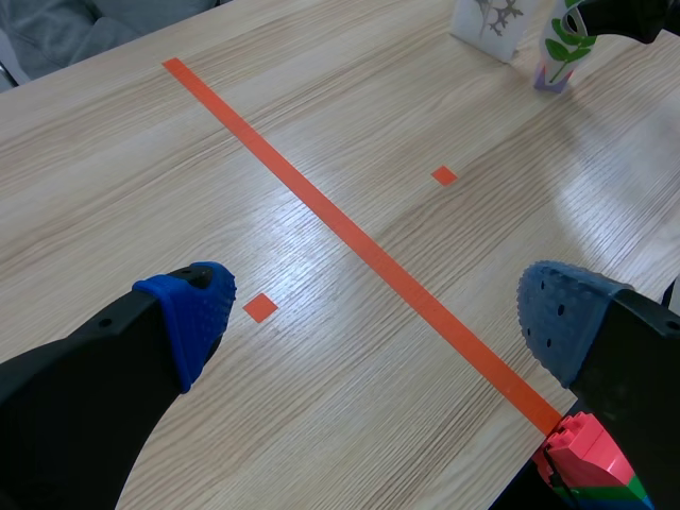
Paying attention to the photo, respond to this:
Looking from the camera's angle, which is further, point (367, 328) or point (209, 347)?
point (367, 328)

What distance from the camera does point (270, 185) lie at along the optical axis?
0.394 metres

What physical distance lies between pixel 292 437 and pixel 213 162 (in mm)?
266

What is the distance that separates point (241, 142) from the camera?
0.420 meters

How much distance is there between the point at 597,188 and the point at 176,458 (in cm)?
43.2

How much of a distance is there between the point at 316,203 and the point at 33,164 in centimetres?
27.7

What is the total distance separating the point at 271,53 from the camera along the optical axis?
0.494 metres

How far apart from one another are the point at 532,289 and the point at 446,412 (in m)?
0.212

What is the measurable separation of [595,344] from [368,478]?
225mm

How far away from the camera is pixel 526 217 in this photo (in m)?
0.384

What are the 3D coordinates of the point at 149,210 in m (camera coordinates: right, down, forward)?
(-0.175, -0.047, 0.375)

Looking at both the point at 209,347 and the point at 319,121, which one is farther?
the point at 319,121

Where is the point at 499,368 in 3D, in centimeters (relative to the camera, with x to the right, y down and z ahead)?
(11.7, 7.9, 31.2)

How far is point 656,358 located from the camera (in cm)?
7.5

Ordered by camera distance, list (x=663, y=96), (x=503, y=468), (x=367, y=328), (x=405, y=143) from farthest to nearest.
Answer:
(x=663, y=96) → (x=405, y=143) → (x=367, y=328) → (x=503, y=468)

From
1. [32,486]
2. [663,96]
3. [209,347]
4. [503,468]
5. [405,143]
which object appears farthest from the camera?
[663,96]

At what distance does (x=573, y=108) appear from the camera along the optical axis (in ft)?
1.517

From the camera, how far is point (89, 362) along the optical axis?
70 mm

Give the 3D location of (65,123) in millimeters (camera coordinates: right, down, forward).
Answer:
(-287, -144, 427)

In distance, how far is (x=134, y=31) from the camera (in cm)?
60.5

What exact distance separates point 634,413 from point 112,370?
3.90 inches

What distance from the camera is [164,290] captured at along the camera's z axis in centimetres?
8.8

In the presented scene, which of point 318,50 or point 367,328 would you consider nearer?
point 367,328
